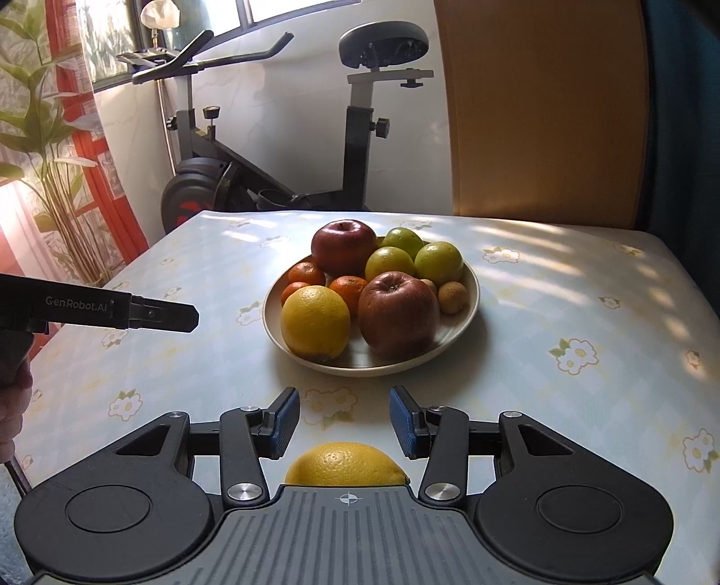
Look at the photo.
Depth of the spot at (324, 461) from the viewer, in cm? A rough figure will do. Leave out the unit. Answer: 15
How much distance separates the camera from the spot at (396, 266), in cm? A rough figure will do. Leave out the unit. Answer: 30
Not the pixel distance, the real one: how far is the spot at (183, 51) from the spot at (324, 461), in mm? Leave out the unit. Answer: 835
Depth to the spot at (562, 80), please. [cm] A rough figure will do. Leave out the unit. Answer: 30
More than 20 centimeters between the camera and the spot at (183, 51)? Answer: yes
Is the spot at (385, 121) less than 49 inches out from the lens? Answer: yes
